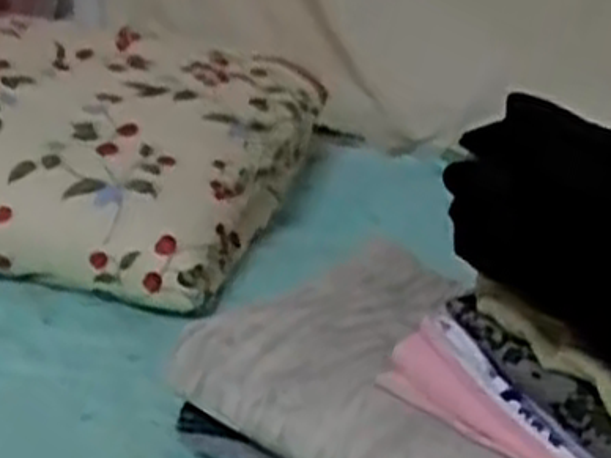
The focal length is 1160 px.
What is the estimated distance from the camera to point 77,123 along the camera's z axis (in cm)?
129.7

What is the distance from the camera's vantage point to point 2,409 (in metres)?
1.042

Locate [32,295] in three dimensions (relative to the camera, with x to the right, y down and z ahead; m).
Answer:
(-0.295, 0.071, 1.243)

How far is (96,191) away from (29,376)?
211 mm

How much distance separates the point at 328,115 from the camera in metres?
1.896

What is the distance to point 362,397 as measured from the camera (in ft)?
2.770

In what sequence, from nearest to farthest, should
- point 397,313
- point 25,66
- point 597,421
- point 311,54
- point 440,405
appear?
point 597,421 < point 440,405 < point 397,313 < point 25,66 < point 311,54

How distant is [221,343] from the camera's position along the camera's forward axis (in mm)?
865

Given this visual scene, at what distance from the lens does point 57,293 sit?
4.066 feet

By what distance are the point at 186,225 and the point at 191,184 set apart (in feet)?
0.216

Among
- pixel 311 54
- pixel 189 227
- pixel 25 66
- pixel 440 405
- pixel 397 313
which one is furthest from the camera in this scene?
pixel 311 54

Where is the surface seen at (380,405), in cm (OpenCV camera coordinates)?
(5.5, 12.9, 84.0)

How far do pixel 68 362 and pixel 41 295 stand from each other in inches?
4.76

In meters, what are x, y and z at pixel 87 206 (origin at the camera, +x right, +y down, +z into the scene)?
(-0.228, -0.023, 1.213)

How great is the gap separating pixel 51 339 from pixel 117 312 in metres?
0.080

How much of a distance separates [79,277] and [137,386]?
205 millimetres

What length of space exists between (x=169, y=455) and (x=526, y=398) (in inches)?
12.43

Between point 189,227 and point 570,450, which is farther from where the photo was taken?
point 189,227

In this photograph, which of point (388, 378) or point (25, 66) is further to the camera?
point (25, 66)

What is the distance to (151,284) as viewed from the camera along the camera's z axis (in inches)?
47.27

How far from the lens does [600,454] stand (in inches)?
28.88

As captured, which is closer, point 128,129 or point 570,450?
point 570,450

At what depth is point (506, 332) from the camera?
810mm
